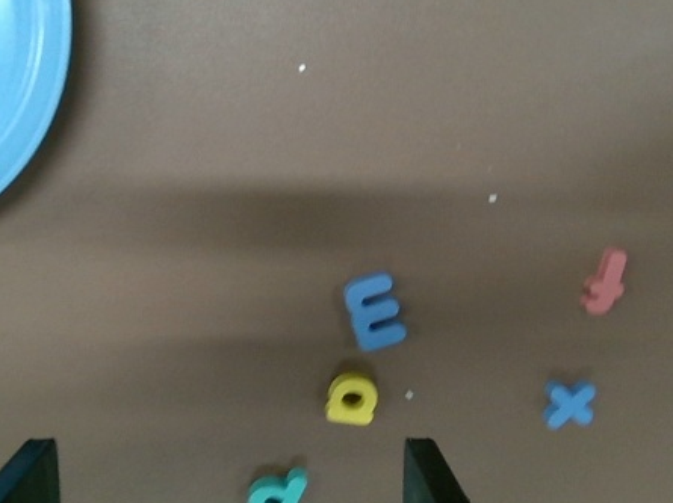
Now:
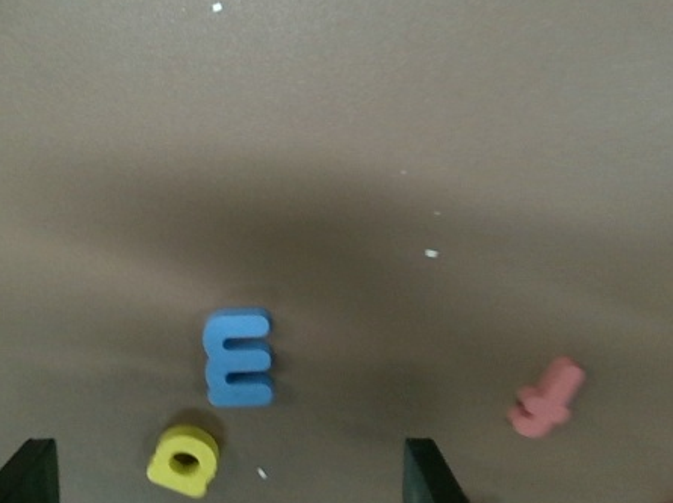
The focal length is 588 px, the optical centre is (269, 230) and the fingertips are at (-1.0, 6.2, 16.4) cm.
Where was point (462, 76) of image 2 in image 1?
[483, 67]
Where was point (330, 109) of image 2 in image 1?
[396, 116]
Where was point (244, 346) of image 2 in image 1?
[377, 301]
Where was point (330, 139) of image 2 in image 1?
[401, 137]
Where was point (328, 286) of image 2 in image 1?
[426, 242]
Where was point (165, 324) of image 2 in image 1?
[315, 298]
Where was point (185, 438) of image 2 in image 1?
[349, 381]
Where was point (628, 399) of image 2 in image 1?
[665, 266]
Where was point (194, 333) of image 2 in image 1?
[338, 300]
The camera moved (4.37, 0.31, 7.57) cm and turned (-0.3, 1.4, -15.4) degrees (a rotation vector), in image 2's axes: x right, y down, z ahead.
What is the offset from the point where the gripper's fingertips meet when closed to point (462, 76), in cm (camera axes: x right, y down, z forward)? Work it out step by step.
Same point in image 1: (483, 67)
Lens distortion: small
Without the rotation = (483, 67) rotated by (0.3, -1.4, 15.4) degrees = (503, 126)
Shift in y = 126 - 76 = 50 px
Pixels from centre = 126 - 230 = -104 px
Depth = (focal length · move down - pixels from centre · move ahead) / shift = (588 · 0.31 - (-104) · 7.57) / 50 = (182.28 - (-787.28)) / 50 = 969.56 / 50 = 19.4 cm
Right of the camera = (x - centre x) · depth / focal length = (462 - 269) · 19.4 / 588 = 6.4 cm
Down from the camera = (y - centre y) · depth / focal length = (76 - 230) · 19.4 / 588 = -5.1 cm
From the fingertips = (right, down, depth) - fingertips = (6.4, -5.1, 19.4) - (-1.0, 6.2, 16.4) = (7.4, -11.3, 3.0) cm
Is that point where the fingertips would close? no
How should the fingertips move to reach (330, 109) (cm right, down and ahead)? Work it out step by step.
Same point in image 1: (396, 116)
Lens distortion: small
Without the rotation = (396, 116) rotated by (0.3, -1.4, 15.4) degrees = (407, 149)
Shift in x = 407 - 330 = 77 px
Pixels from centre = 407 - 269 = 138 px
Depth = (focal length · move right - pixels from centre · move ahead) / shift = (588 · 4.37 - 138 · 7.57) / 77 = (2569.56 - 1044.66) / 77 = 1524.9 / 77 = 19.8 cm
Right of the camera = (x - centre x) · depth / focal length = (330 - 269) · 19.8 / 588 = 2.1 cm
Down from the camera = (y - centre y) · depth / focal length = (109 - 230) · 19.8 / 588 = -4.1 cm
From the fingertips = (right, down, depth) - fingertips = (2.1, -4.1, 19.8) - (-1.0, 6.2, 16.4) = (3.1, -10.3, 3.4) cm
Is that point where the fingertips would close? no
